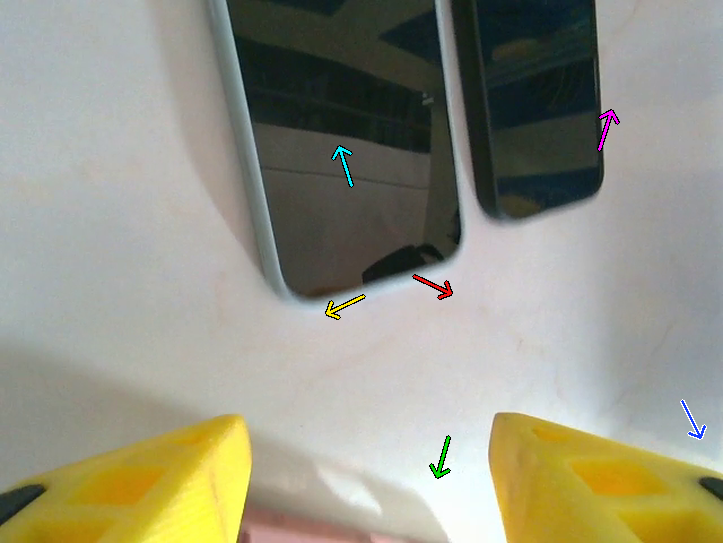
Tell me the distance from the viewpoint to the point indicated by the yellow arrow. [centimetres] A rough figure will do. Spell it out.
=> Fifteen centimetres.
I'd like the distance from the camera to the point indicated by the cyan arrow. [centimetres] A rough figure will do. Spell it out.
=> Thirteen centimetres.
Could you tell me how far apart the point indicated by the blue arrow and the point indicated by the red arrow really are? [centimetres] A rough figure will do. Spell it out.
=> Twenty-six centimetres.
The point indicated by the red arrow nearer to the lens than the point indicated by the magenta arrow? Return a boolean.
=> True
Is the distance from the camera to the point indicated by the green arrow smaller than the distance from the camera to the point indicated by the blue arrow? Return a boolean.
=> True
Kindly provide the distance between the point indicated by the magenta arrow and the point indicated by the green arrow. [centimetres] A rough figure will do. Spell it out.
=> Nineteen centimetres.
